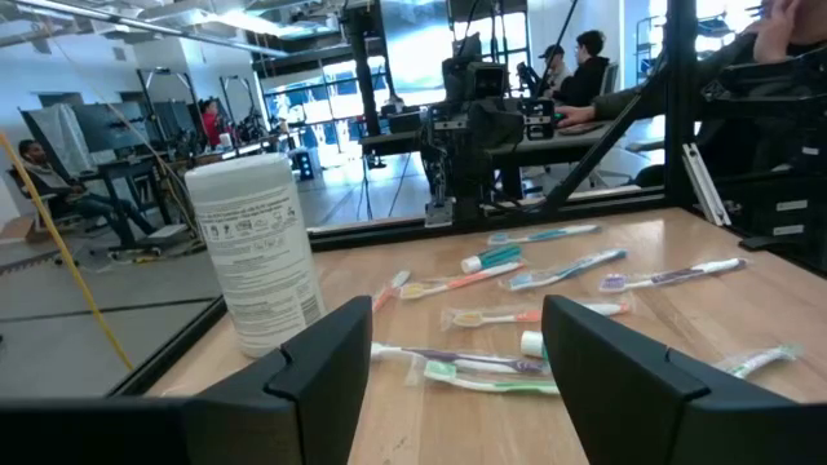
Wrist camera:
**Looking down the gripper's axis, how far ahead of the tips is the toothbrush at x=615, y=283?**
About 34.6 cm.

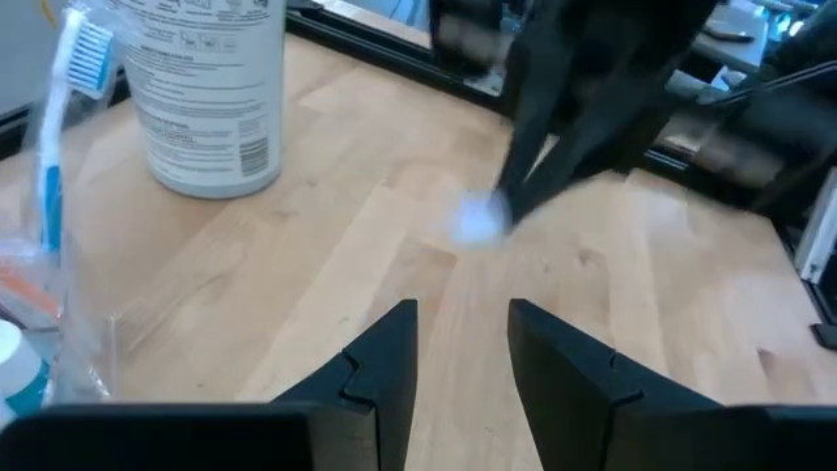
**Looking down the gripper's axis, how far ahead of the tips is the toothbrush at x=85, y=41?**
About 9.0 cm.

